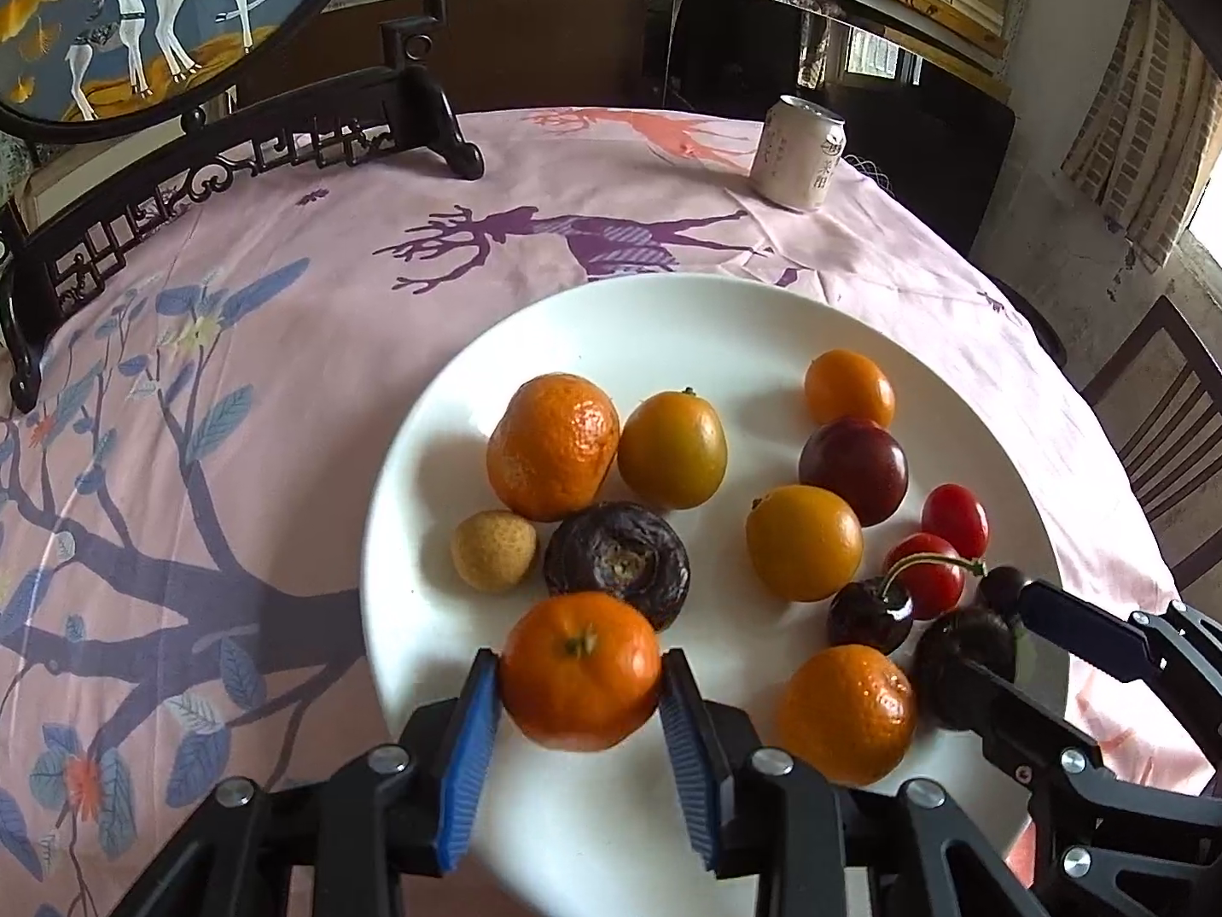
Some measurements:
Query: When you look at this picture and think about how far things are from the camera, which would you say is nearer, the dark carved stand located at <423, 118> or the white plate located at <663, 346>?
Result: It's the white plate.
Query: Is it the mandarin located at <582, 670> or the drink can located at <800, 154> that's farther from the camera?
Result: The drink can is farther.
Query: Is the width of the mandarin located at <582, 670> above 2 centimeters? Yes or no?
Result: Yes
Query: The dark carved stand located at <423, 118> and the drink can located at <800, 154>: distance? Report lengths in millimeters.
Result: ~289 millimeters
